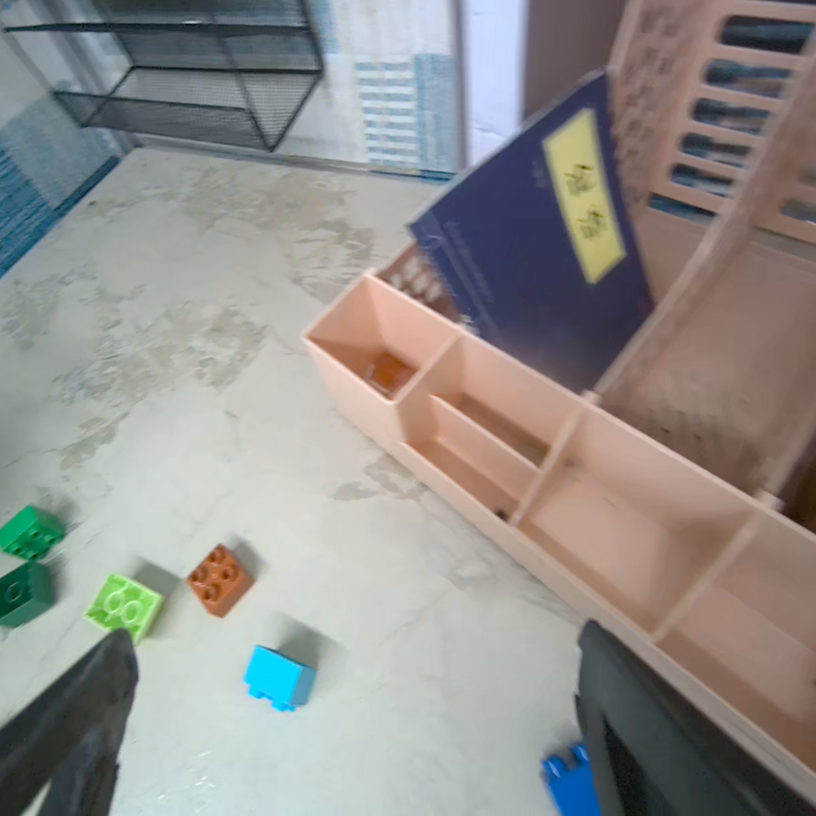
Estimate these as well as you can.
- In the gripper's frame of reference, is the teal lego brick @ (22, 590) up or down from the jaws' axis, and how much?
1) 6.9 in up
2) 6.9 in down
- 2
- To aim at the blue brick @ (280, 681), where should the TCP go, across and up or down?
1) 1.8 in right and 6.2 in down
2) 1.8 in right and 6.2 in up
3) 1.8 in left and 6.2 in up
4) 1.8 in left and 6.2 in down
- 4
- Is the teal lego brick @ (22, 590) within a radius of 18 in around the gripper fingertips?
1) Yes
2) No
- 1
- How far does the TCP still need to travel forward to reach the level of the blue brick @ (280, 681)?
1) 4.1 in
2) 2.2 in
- 1
